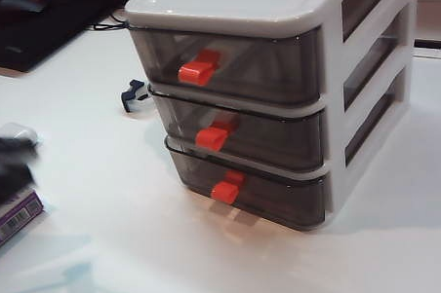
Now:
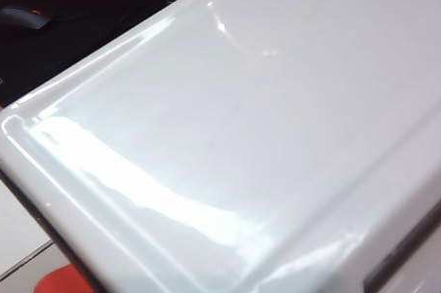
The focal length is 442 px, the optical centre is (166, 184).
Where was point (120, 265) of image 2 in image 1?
[219, 9]
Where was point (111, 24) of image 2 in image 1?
[101, 3]
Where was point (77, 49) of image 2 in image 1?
[77, 22]
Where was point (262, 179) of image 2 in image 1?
out of view
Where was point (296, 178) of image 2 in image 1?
out of view
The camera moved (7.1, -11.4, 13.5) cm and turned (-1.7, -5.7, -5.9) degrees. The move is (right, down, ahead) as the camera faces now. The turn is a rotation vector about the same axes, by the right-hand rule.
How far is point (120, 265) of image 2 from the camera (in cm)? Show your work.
In image 1: (219, 9)
Lens distortion: small
Corrected for the turn = (219, 9) rotated by (1.7, 5.7, 5.9) degrees = (284, -1)
Disparity in y = -1 - 265 = -266 px
Pixels from centre = -1 - 184 = -185 px
Depth = (focal length × move down - pixels from centre × move ahead) / disparity = (442 × (-11.4) - (-185) × 13.5) / (-266) = (-5038.8 - (-2497.5)) / (-266) = -2541.3 / (-266) = 9.6 cm
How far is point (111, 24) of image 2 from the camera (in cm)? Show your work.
In image 1: (101, 3)
Lens distortion: small
Corrected for the turn = (101, 3) rotated by (1.7, 5.7, 5.9) degrees = (164, -15)
Disparity in x = 164 - 111 = 53 px
Pixels from centre = 164 - 166 = -2 px
Depth = (focal length × move right - pixels from centre × move ahead) / disparity = (442 × 7.1 - (-2) × 13.5) / 53 = (3138.2 - (-27)) / 53 = 3165.2 / 53 = 59.7 cm
